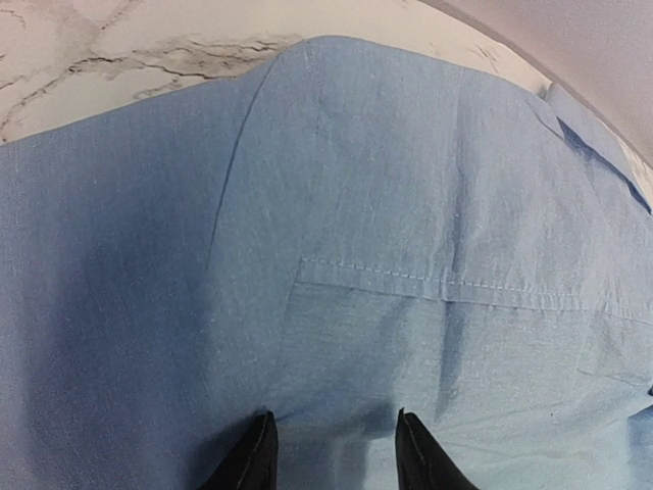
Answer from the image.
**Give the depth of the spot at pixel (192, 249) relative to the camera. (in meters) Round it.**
Approx. 0.09 meters.

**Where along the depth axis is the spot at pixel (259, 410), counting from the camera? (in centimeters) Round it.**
Approx. 9 centimeters.

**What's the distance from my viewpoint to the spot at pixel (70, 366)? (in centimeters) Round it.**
Approx. 7 centimeters.

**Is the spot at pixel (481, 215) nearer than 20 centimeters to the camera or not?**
Yes.

